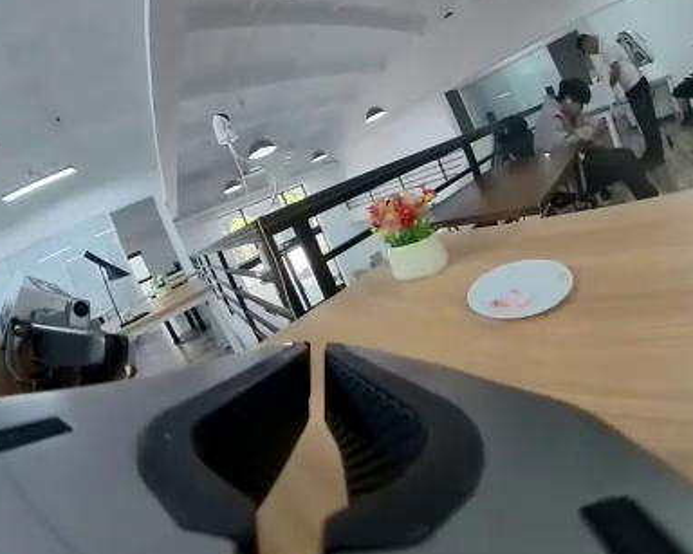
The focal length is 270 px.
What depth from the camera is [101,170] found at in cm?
356.4

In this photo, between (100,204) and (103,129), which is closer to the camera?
(103,129)

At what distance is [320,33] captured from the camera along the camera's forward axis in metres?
3.415

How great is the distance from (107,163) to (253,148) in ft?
9.351

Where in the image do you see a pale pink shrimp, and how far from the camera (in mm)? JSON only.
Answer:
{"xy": [517, 295], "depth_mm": 371}

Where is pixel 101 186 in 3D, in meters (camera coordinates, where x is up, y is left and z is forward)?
(1.414, 4.422, 3.622)

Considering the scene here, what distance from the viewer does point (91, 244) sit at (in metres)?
3.636

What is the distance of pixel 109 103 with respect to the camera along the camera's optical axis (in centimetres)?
263.0

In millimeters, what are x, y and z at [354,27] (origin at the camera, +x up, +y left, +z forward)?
(4395, -246, 3604)

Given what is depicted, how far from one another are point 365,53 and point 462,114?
9.699ft

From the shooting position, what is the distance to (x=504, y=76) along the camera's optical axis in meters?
5.016

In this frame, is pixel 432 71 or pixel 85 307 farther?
pixel 432 71

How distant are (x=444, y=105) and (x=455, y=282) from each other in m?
6.911

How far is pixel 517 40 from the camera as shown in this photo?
11.948 ft

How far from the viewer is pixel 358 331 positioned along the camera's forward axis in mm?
501

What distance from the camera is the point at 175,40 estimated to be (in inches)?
37.29

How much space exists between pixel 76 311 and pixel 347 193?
3.326 ft

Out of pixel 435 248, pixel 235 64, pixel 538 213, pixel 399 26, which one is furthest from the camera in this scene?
pixel 399 26
